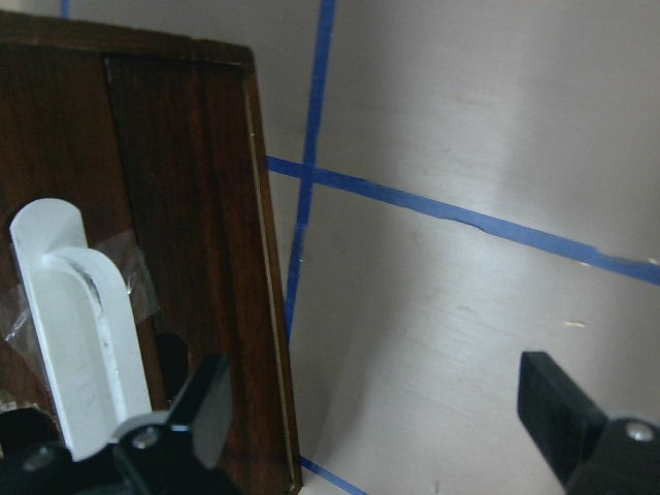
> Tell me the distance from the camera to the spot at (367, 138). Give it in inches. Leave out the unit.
11.4
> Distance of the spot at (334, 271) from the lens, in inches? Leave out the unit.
12.8
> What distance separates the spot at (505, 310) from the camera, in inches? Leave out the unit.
11.0
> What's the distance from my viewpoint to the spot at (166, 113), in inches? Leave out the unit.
9.8
